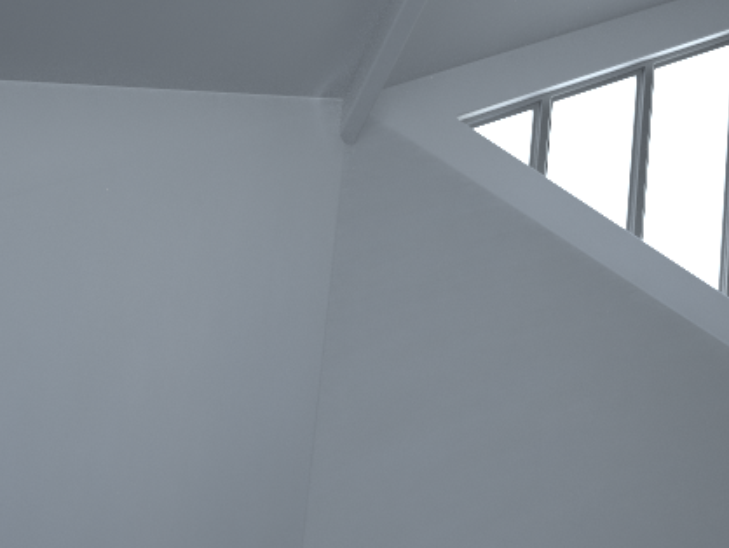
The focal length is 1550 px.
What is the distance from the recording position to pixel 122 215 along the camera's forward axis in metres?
12.0

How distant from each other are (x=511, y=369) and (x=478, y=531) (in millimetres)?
1691

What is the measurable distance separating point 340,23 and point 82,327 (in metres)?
4.13

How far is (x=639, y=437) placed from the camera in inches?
638

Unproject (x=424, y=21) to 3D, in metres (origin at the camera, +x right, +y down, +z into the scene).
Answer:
(0.59, -2.44, 15.10)

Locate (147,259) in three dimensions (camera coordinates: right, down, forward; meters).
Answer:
(-1.70, -0.11, 12.33)

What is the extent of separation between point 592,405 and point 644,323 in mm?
1120

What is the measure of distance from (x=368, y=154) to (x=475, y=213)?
1.28m

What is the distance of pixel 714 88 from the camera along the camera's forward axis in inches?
709

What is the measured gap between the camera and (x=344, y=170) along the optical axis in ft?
50.5

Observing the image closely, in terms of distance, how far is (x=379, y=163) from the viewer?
15.5 m

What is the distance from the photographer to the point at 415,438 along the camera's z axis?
49.9 feet

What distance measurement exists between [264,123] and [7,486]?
14.9ft

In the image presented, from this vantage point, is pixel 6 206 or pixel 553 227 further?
pixel 553 227

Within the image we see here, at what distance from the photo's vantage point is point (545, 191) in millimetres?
16225

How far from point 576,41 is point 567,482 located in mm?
4740

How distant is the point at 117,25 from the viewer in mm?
11571

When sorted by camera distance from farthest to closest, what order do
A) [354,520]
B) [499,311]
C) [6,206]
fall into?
[499,311] → [354,520] → [6,206]

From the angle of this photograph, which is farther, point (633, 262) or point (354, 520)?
point (633, 262)

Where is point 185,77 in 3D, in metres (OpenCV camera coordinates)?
(-1.46, -1.61, 12.87)

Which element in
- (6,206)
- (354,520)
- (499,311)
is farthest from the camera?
(499,311)

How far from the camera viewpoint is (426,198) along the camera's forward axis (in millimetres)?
15680

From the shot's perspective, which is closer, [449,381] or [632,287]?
[449,381]
